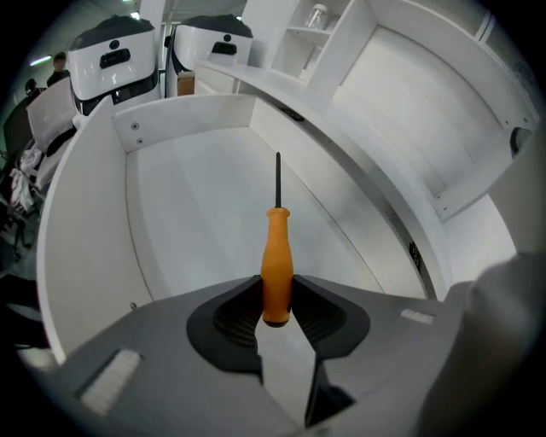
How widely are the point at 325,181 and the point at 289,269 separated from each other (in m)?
0.171

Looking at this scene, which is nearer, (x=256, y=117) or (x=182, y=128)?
(x=182, y=128)

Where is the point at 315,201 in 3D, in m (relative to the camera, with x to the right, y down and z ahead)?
(0.075, -0.027, 0.233)

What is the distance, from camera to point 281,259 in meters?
0.092

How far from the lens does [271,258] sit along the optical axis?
0.305ft

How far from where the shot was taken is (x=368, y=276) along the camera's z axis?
0.194 meters

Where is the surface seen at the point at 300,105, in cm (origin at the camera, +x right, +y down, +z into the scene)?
(3.2, -13.7, 12.8)

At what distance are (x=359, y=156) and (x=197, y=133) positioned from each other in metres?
0.300

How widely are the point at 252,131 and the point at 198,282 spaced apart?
0.331 metres

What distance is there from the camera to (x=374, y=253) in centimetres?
18.5

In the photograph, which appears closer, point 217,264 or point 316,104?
point 217,264

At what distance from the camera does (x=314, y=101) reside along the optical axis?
0.282 m

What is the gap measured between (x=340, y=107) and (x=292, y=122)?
1.032 feet

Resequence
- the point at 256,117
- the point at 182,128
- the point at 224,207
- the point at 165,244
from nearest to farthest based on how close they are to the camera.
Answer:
the point at 165,244
the point at 224,207
the point at 182,128
the point at 256,117

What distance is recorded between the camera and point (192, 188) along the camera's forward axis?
0.167m

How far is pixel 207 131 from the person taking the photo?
9.25 inches

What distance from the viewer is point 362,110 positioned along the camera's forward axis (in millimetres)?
425

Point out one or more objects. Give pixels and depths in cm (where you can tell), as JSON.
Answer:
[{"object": "open white drawer", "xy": [94, 213]}, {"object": "orange-handled screwdriver", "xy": [276, 260], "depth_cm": 9.2}]
